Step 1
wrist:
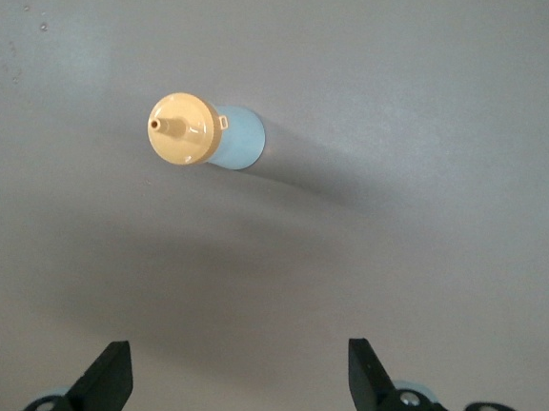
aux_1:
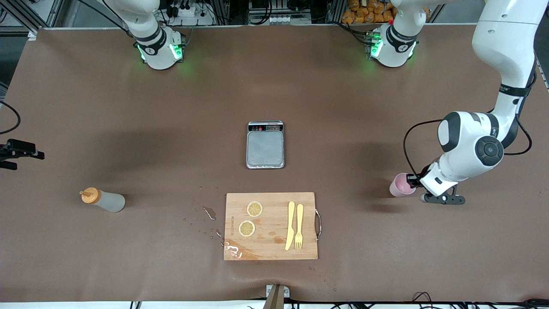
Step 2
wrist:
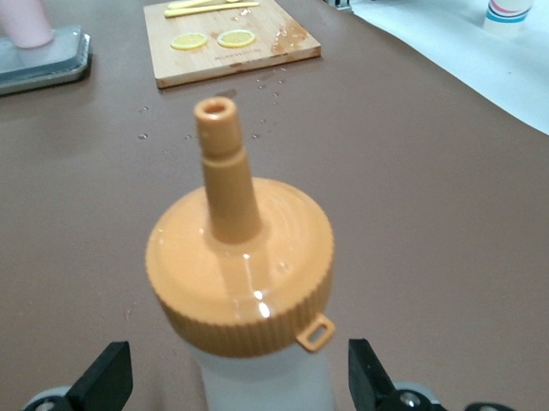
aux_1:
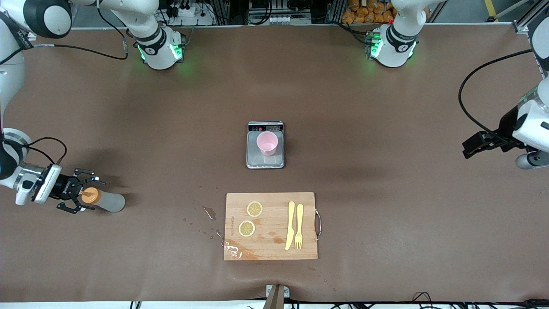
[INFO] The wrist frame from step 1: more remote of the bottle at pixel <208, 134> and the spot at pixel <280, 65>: spot at pixel <280, 65>
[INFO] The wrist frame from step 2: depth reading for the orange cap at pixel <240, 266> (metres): 0.093
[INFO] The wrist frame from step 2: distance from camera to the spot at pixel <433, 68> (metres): 0.497
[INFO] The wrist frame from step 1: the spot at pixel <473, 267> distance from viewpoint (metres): 0.403
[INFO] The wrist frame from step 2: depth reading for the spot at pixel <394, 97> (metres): 0.450
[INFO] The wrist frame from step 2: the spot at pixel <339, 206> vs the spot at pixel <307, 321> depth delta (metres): 0.231
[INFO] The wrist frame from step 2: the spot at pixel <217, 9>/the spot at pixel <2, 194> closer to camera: spot at pixel <2, 194>
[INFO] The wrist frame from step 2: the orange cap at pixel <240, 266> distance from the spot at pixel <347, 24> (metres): 0.637
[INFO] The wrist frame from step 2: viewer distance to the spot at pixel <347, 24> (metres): 0.626
